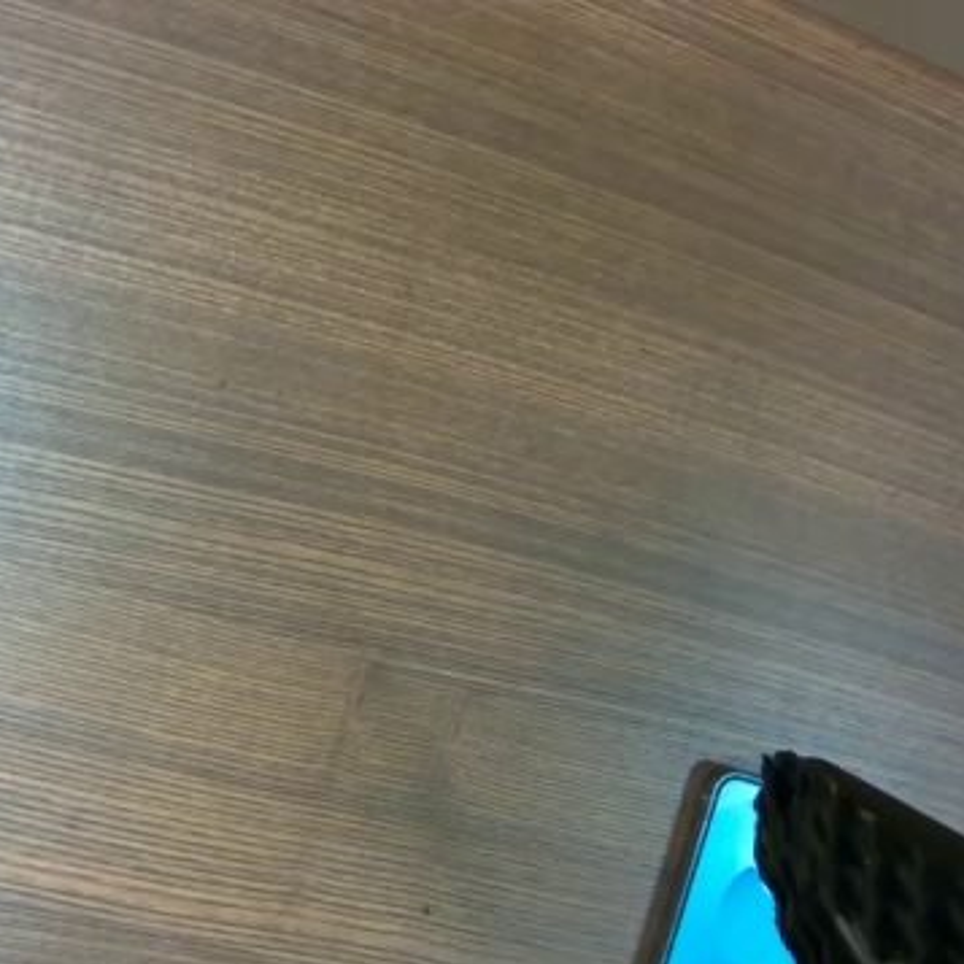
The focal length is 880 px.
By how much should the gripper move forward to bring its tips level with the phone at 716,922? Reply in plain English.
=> The approach-axis offset between the TCP and the phone at 716,922 is 14.3 cm.
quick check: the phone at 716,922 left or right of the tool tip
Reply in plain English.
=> The lateral correction needed for the phone at 716,922 is to the right.
